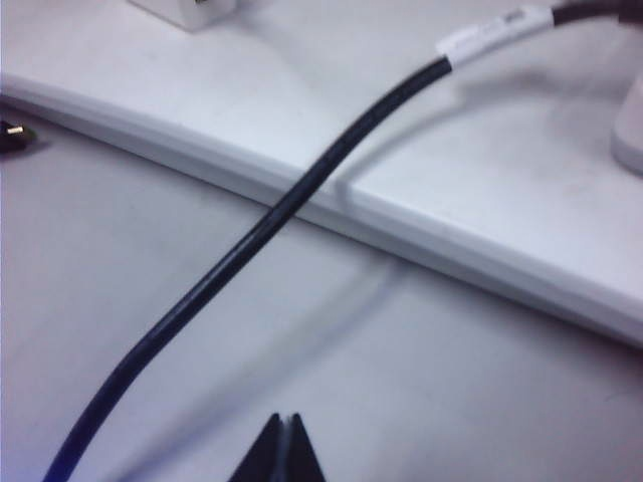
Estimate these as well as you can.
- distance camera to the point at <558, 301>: 133 millimetres
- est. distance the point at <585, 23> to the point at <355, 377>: 185 millimetres
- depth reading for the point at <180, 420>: 166 millimetres
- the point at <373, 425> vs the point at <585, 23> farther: The point at <585, 23>
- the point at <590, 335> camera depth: 165 millimetres
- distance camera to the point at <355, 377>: 167 millimetres
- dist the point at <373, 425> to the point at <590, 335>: 84 millimetres
